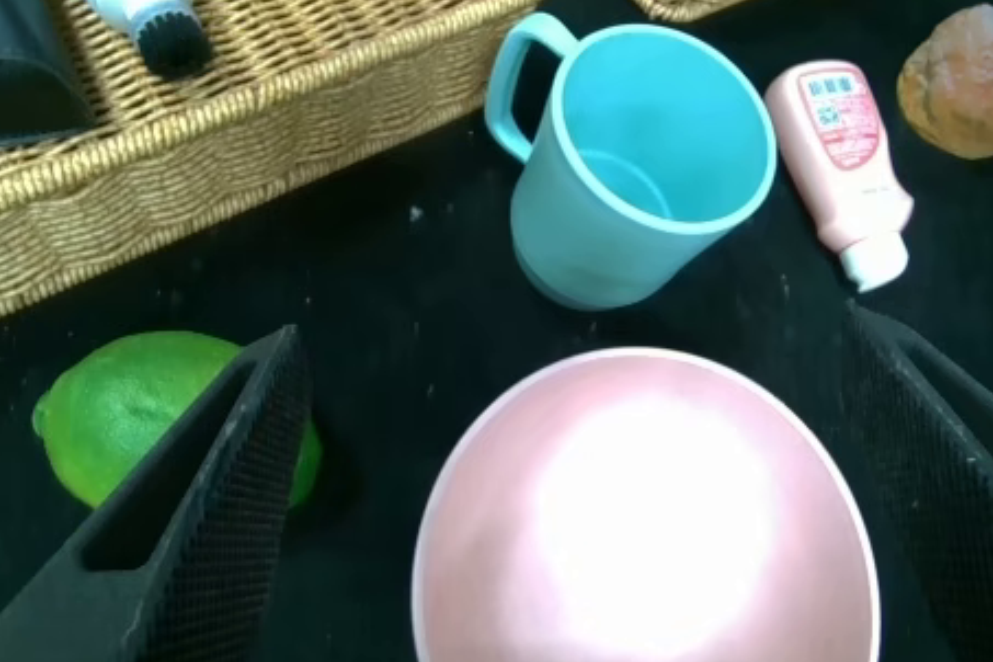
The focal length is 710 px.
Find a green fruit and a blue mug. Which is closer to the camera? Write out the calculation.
Green fruit: at (119, 397), depth ~ 20.4 cm
Blue mug: at (649, 156), depth ~ 29.8 cm
Compare the depths: 20.4 < 29.8
Closer to the camera: green fruit
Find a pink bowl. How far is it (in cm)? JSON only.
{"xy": [645, 573], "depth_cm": 27.6}
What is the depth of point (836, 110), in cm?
34.5
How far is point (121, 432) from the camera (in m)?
0.202
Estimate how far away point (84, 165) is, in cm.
21.4
